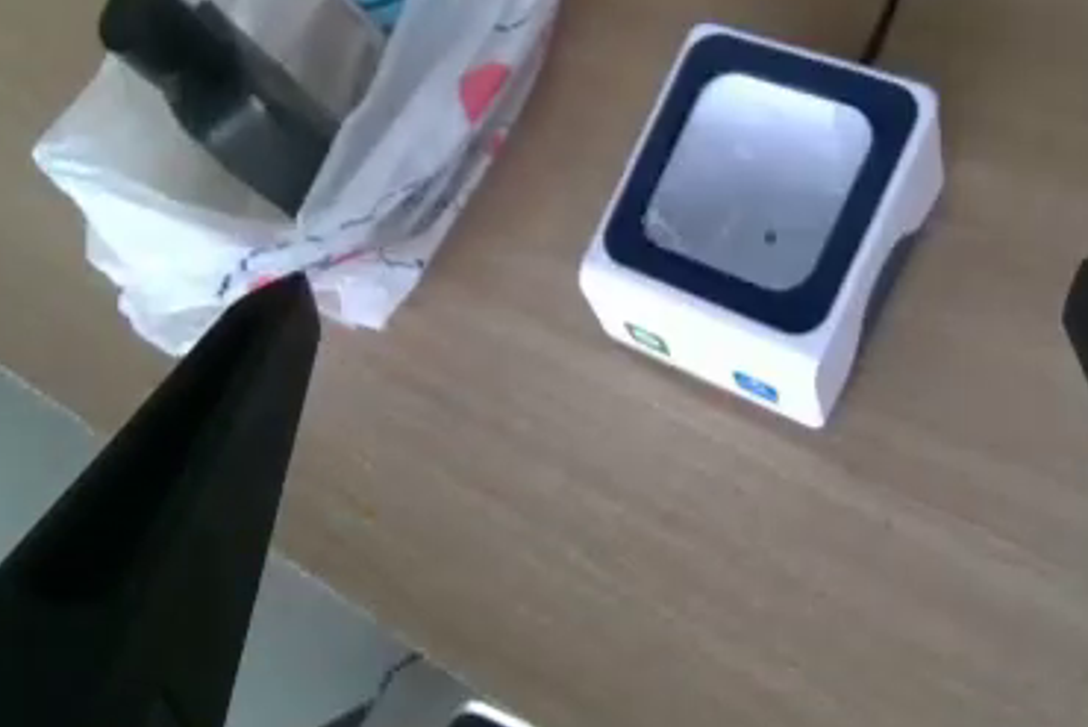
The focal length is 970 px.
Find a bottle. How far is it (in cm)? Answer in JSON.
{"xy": [248, 116], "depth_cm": 36.3}
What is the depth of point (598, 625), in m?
0.358
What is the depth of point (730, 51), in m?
0.346
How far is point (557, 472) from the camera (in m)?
0.382
